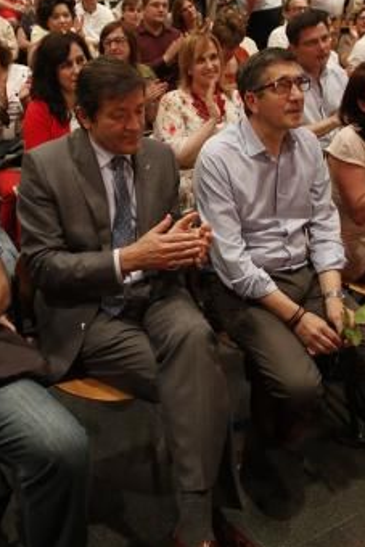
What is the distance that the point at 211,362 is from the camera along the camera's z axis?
5.67 ft

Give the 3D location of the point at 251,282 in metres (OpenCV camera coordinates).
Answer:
(0.21, 0.02, 1.99)

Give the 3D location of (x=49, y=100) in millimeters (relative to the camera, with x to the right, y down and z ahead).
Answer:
(-560, -725, 2632)

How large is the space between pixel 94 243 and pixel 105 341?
270 millimetres

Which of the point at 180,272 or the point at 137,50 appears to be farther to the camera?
the point at 137,50

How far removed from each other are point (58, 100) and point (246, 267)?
120cm

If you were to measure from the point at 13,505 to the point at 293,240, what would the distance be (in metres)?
1.19

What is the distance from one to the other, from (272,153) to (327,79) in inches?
52.2

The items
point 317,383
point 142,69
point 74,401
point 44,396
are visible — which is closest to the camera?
point 44,396

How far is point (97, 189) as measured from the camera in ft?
5.87

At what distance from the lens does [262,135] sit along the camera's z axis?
204 cm

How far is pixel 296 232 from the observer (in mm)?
2138

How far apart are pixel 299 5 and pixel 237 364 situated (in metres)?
4.13

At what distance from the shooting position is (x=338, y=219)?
7.19 ft

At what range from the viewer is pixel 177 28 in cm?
475

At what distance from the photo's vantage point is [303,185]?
2.10m

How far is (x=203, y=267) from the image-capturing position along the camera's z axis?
2.21 meters

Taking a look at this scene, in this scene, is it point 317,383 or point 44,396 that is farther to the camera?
point 317,383

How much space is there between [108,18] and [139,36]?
105 centimetres

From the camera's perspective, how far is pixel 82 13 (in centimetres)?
530

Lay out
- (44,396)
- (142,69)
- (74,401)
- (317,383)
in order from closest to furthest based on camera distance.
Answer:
(44,396), (317,383), (74,401), (142,69)

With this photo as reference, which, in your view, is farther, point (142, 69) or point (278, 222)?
point (142, 69)

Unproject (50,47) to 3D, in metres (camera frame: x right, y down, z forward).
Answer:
(-0.55, -0.94, 2.58)
